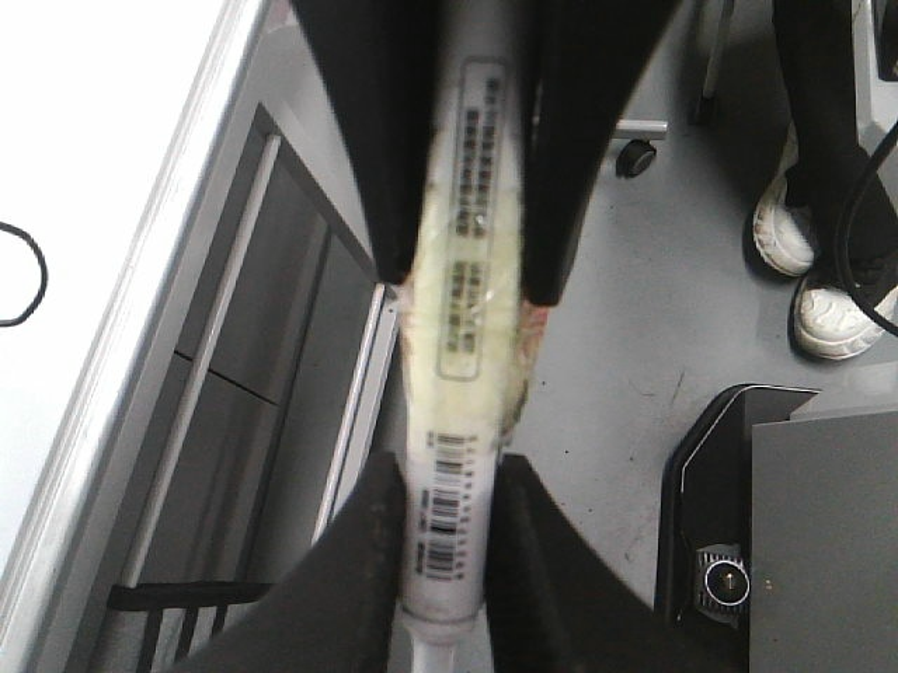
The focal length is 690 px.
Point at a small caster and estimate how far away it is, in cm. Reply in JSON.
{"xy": [637, 154], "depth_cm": 116.5}
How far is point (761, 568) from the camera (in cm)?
75.4
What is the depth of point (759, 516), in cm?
77.3
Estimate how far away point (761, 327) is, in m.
1.05
